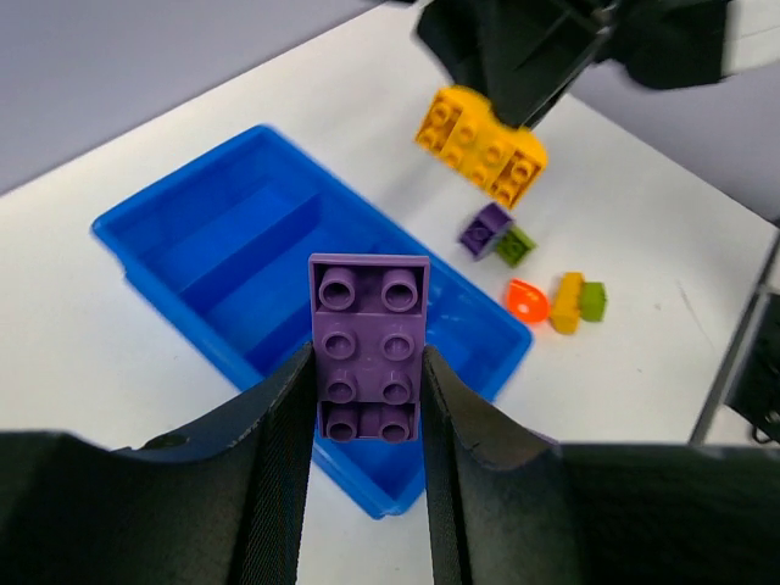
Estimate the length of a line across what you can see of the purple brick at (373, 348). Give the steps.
Physical span ≈ 3.2 cm
Endpoints: (315, 347), (423, 349)
Apparent span = sqrt((423 - 315)^2 + (349 - 347)^2) = 108 px
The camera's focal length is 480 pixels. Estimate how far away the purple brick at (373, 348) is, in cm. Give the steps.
Distance from the camera = focal length * physical span / apparent span = 480 * 3.2 / 108 = 14.2 cm
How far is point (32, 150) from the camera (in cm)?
48.9
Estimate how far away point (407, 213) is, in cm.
57.3
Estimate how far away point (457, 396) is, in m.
0.10
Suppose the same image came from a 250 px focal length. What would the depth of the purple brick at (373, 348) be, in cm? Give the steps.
Distance from the camera = focal length * physical span / apparent span = 250 * 3.2 / 108 = 7.4 cm
